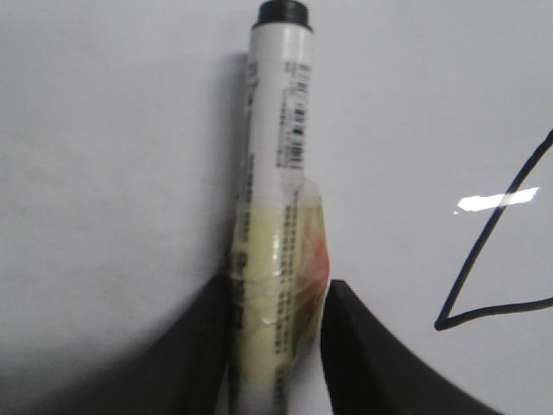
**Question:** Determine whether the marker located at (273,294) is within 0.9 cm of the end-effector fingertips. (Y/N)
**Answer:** N

